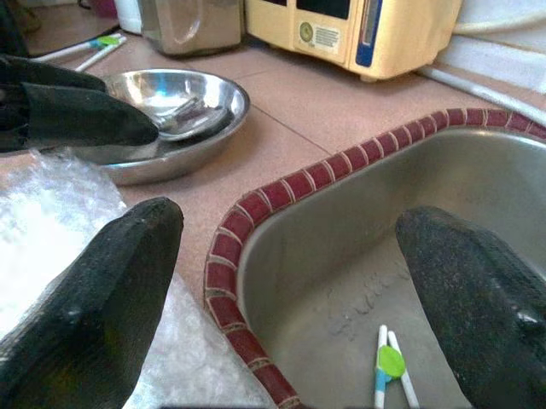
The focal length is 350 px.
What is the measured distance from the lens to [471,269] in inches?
2.72

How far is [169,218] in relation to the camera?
90 millimetres

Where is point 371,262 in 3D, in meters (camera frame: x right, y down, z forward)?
(0.102, 0.065, 0.350)

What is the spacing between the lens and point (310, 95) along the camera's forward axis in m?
0.342

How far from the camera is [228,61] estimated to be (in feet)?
1.362

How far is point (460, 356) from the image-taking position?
0.236 feet

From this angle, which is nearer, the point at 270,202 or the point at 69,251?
the point at 69,251

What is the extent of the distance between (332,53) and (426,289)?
0.310 meters

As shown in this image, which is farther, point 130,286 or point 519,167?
point 519,167

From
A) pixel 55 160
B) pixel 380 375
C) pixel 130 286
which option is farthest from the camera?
pixel 380 375

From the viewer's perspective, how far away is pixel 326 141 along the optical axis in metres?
0.276

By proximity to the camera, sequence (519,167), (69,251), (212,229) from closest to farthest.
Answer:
1. (69,251)
2. (212,229)
3. (519,167)

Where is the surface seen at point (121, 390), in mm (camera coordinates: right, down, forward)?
(-29, 36, 64)

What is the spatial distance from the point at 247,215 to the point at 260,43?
333 millimetres

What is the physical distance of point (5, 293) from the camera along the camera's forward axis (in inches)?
5.09

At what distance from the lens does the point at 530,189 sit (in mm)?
313

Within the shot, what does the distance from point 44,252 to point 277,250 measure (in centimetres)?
13.9

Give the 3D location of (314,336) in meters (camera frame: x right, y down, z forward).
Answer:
(0.038, 0.123, 0.305)

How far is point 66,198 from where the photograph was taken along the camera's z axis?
0.155 meters

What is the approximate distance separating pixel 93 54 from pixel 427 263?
0.479 meters

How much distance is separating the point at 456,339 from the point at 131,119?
16.6 centimetres

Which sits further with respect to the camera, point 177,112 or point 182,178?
point 177,112

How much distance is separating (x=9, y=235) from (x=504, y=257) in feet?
0.599
